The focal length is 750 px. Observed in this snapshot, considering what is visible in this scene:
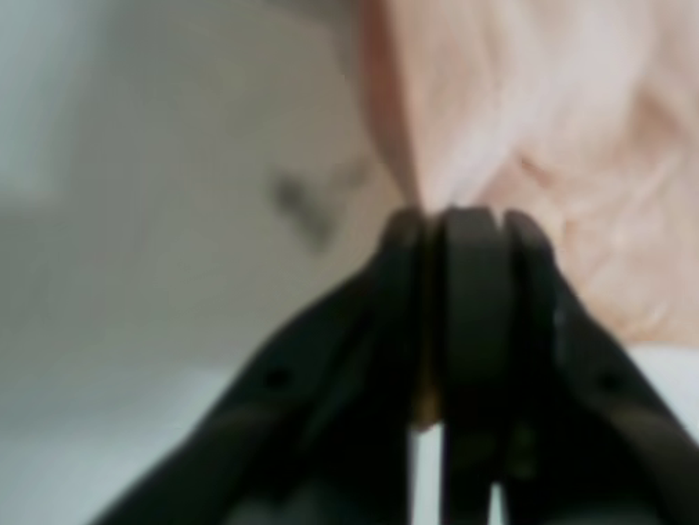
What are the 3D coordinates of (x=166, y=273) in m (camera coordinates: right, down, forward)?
(-0.030, 0.002, 0.132)

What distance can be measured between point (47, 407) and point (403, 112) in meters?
0.078

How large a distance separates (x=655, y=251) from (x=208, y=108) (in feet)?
0.282

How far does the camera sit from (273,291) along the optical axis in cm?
13.4

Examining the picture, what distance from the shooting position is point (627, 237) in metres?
0.138

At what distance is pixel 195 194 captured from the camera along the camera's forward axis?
13.2 centimetres

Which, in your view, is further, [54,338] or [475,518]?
[54,338]

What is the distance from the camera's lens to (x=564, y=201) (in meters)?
0.134

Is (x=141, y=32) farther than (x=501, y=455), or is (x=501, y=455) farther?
(x=141, y=32)

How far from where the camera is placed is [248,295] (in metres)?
0.134

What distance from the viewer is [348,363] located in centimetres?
8.9

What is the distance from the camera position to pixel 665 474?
2.65 inches

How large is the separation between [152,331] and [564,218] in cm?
7.5

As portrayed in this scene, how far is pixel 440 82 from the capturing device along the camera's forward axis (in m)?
0.130

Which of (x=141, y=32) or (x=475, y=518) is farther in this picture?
(x=141, y=32)

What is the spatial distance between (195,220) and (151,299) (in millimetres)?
15

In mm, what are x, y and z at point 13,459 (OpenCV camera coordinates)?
(-55, 33, 130)

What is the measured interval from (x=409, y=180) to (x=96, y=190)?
0.052 metres

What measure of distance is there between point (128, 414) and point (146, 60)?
0.059 metres

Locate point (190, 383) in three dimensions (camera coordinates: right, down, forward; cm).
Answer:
(-2.7, 2.1, 13.3)

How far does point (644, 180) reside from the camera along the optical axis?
13.6 cm
